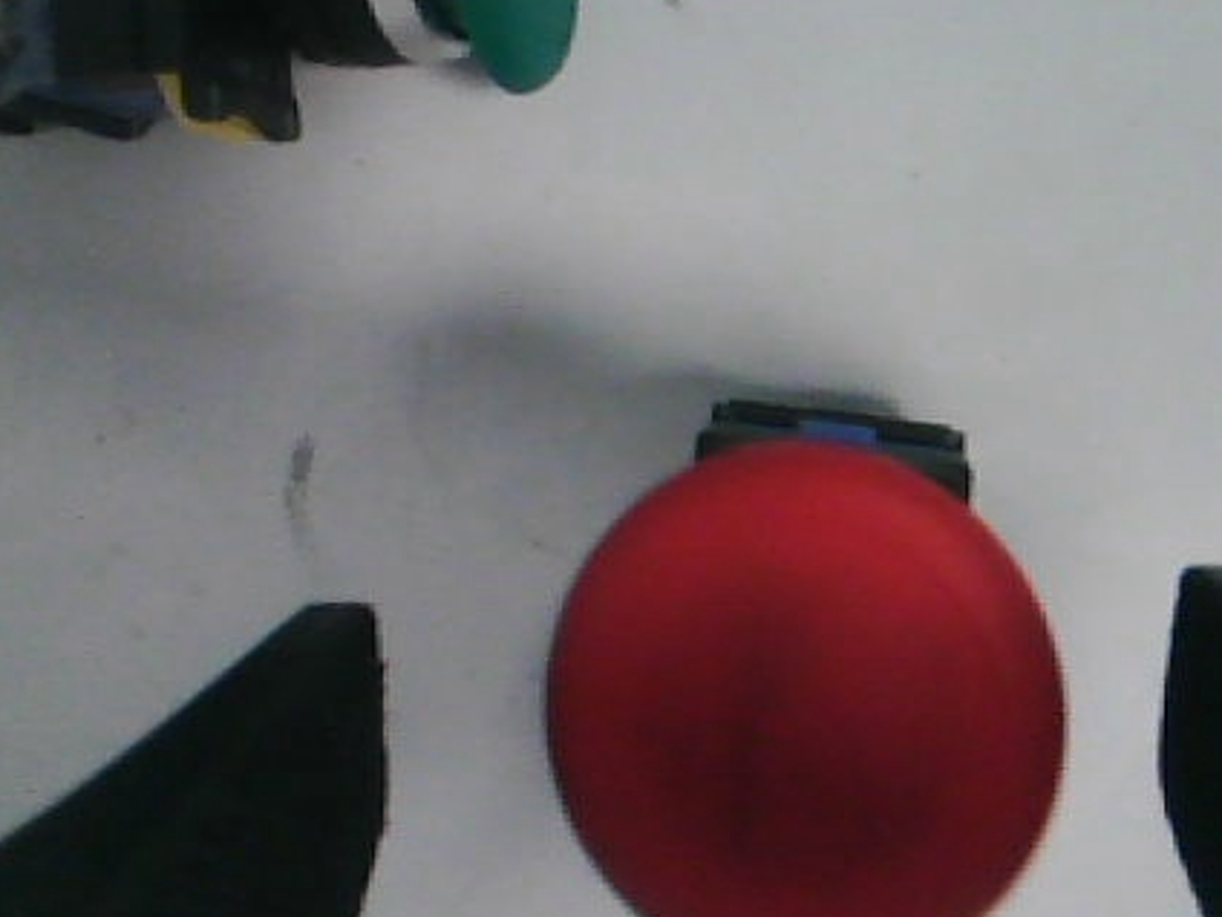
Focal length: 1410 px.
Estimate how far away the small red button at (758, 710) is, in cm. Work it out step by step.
True span ≈ 4.1 cm
Edge pixels: (549, 710), (1062, 710)
Apparent span = 1062 - 549 = 513 px
Depth = focal length * true span / apparent span = 1410 * 4.1 / 513 = 11.3 cm
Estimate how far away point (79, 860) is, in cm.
7.5
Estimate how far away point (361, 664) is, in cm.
10.6
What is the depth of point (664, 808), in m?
0.11
